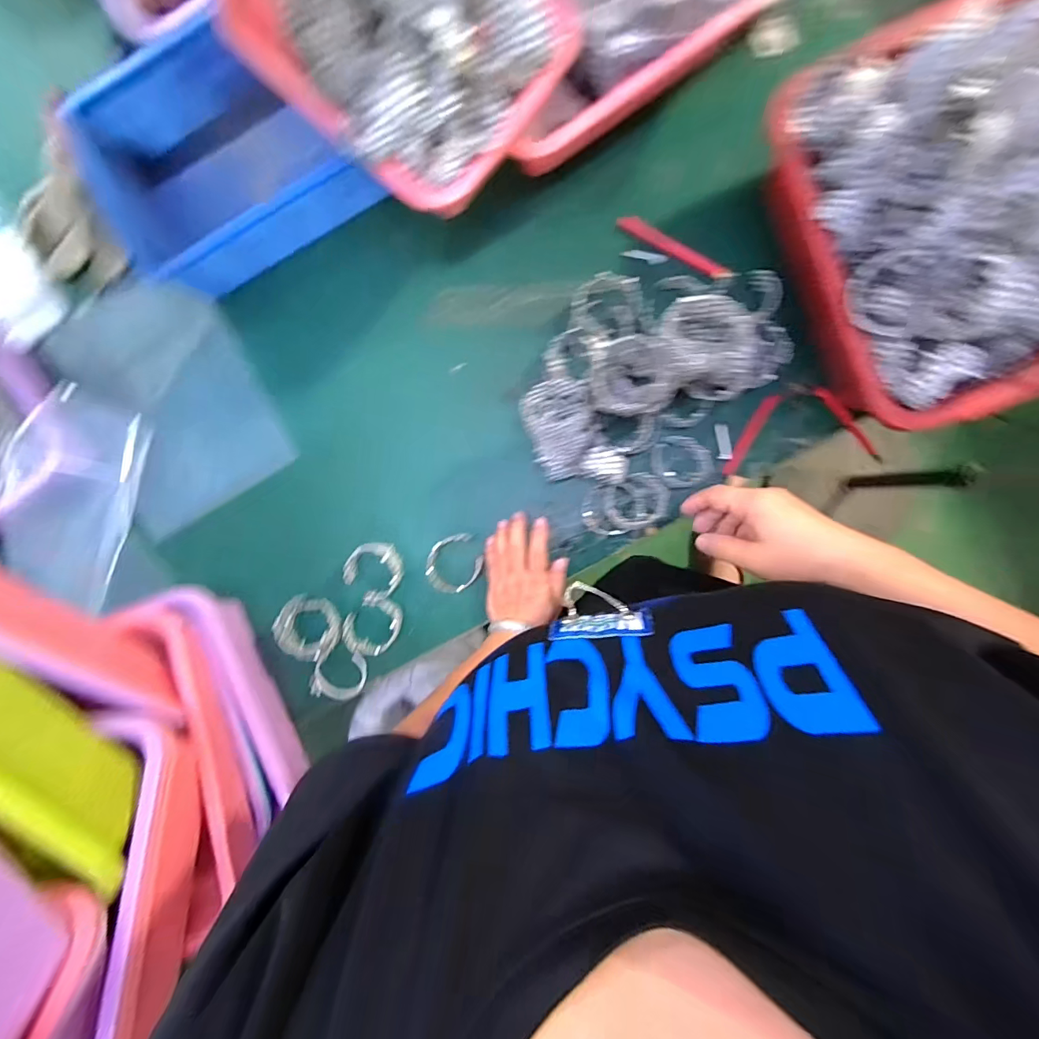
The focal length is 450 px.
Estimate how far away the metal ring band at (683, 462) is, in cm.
49.8
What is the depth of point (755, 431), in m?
0.498
